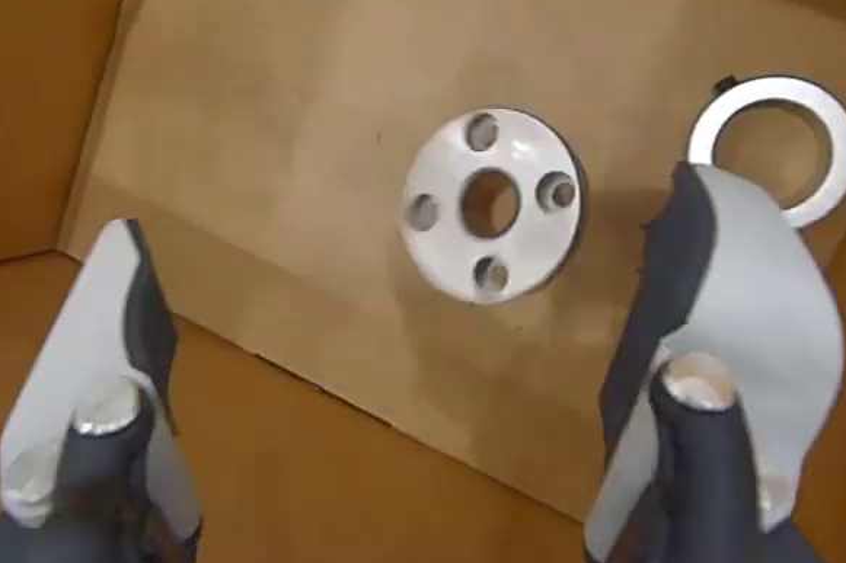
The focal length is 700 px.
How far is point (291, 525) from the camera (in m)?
0.21
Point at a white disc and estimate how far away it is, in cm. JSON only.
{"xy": [489, 165], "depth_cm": 24.1}
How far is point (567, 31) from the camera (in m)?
0.24
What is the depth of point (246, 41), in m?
0.28
